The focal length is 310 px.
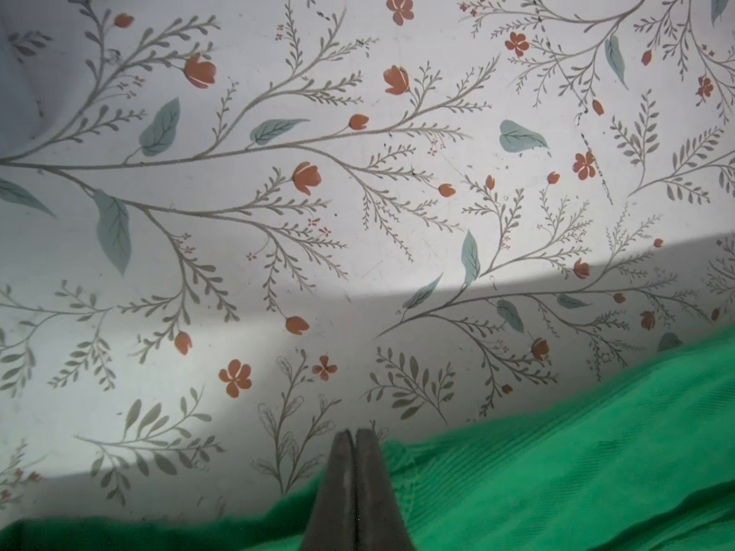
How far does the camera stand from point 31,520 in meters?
0.142

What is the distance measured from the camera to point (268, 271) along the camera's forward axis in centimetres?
16.3

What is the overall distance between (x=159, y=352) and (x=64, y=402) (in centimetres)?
4.8

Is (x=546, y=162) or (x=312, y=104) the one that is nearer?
(x=312, y=104)

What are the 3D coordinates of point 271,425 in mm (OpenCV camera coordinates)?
(-51, 74, 161)

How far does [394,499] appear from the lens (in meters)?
0.065

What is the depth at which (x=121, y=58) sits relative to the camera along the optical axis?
0.153m

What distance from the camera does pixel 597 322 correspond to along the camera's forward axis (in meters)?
0.195

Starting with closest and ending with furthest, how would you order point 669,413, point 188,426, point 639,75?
point 188,426
point 669,413
point 639,75

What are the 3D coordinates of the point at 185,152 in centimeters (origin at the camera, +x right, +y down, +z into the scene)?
(-9.4, -6.0, 15.7)

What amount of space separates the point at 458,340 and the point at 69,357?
20.0cm

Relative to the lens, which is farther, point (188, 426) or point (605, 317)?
point (605, 317)

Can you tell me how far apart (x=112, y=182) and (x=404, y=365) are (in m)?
0.175

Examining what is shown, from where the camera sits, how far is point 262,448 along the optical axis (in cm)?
16.0

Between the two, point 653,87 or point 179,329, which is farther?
point 653,87

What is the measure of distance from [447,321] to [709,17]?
0.267 m

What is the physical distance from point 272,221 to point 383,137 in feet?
0.251

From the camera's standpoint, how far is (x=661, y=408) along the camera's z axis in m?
0.180

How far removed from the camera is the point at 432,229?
17.9 cm

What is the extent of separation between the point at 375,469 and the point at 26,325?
18.2 cm

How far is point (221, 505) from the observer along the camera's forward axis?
0.514ft

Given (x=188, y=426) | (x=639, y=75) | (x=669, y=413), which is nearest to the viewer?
(x=188, y=426)

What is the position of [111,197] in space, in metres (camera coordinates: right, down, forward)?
(-0.128, -0.037, 0.151)
